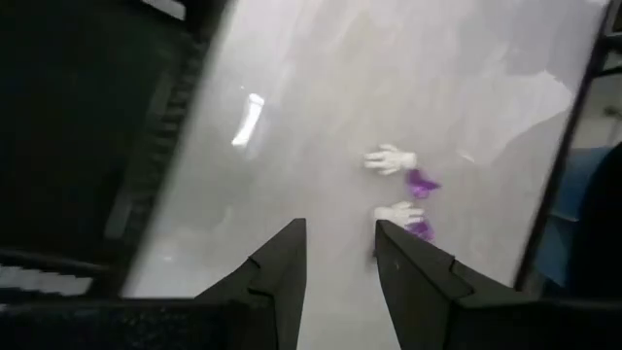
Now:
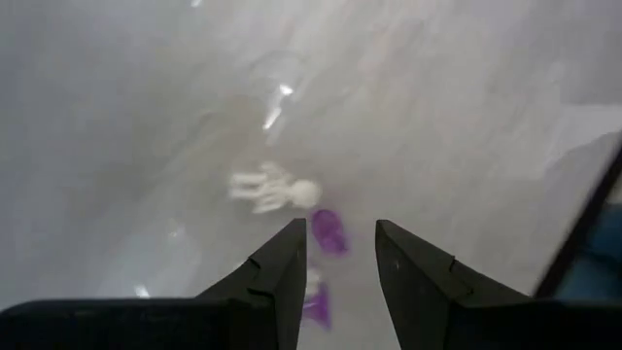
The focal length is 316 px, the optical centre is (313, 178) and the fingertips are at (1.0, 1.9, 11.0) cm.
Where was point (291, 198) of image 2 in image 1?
[403, 164]
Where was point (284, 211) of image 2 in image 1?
[399, 171]
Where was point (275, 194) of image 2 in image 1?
[394, 163]
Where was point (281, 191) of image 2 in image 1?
[397, 160]
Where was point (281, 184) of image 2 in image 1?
[396, 156]
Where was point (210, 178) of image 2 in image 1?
[350, 151]
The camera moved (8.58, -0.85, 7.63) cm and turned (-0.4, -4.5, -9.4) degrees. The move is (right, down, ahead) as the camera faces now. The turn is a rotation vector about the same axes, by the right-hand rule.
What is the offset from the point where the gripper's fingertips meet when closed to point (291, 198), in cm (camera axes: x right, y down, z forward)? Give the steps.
Same point in image 1: (403, 164)
Lens distortion: small
Corrected for the turn = (403, 164) rotated by (0.4, 4.5, 9.4) degrees = (432, 179)
Parallax in x = 432 - 291 = 141 px
Pixels from centre = 432 - 313 = 119 px
Depth = (focal length · move right - pixels from centre · move ahead) / parallax = (316 · 8.58 - 119 · 7.63) / 141 = (2711.28 - 907.97) / 141 = 1803.31 / 141 = 12.8 cm
Right of the camera = (x - centre x) · depth / focal length = (291 - 313) · 12.8 / 316 = -0.9 cm
Down from the camera = (y - centre y) · depth / focal length = (198 - 178) · 12.8 / 316 = 0.8 cm
From the fingertips = (right, down, depth) - fingertips = (-0.9, 0.8, 12.8) - (1.0, 1.9, 11.0) = (-1.9, -1.1, 1.8) cm
Would closing now pinch that exact spot? no
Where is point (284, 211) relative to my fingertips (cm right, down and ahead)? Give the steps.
Same point in image 1: (399, 171)
Lens distortion: small
Corrected for the turn = (399, 171) rotated by (0.4, 4.5, 9.4) degrees = (426, 185)
Parallax in x = 426 - 284 = 142 px
Pixels from centre = 426 - 313 = 113 px
Depth = (focal length · move right - pixels from centre · move ahead) / parallax = (316 · 8.58 - 113 · 7.63) / 142 = (2711.28 - 862.19) / 142 = 1849.09 / 142 = 13.0 cm
Right of the camera = (x - centre x) · depth / focal length = (284 - 313) · 13.0 / 316 = -1.2 cm
Down from the camera = (y - centre y) · depth / focal length = (211 - 178) · 13.0 / 316 = 1.4 cm
From the fingertips = (right, down, depth) - fingertips = (-1.2, 1.4, 13.0) - (1.0, 1.9, 11.0) = (-2.2, -0.5, 2.0) cm
Would closing now pinch that exact spot? no
